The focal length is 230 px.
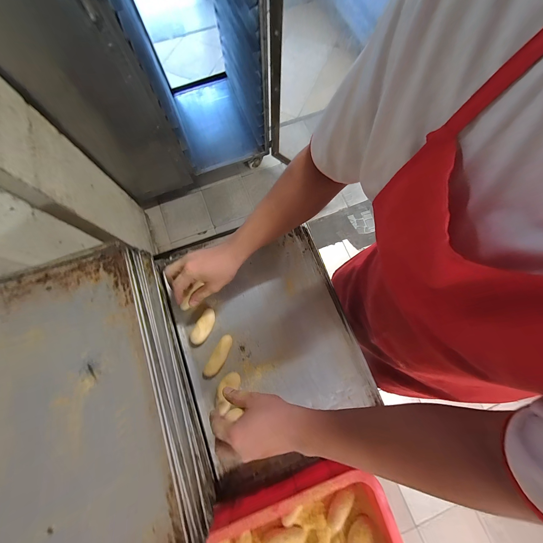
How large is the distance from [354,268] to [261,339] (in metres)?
0.277

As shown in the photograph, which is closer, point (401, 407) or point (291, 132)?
point (401, 407)

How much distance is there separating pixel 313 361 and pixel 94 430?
14.54 inches

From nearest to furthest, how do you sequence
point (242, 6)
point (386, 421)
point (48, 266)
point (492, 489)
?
1. point (492, 489)
2. point (386, 421)
3. point (48, 266)
4. point (242, 6)

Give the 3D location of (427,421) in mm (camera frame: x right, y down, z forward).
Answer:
(188, 180, 279)

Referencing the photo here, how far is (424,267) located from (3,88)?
1.262m

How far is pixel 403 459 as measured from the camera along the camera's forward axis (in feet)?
0.878

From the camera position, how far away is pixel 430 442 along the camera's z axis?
0.264m

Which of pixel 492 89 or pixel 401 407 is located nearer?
pixel 492 89

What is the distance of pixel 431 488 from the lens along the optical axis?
24.9cm

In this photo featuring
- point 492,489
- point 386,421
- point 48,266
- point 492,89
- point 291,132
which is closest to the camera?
point 492,89

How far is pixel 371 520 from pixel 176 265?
0.582 meters

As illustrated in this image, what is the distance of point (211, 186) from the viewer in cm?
165.9

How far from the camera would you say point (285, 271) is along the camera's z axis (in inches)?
20.64

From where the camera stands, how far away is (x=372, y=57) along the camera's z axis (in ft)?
0.748

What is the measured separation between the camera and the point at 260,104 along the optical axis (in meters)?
1.247

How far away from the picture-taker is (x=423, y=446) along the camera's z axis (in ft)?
0.871

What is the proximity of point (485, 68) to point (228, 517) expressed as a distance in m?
0.634

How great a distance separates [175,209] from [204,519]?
160.2 cm

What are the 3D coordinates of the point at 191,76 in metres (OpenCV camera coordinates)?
(-0.697, -1.685, 2.014)

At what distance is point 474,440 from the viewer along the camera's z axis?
0.808ft

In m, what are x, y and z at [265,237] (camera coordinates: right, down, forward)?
(-0.011, -0.062, 0.421)
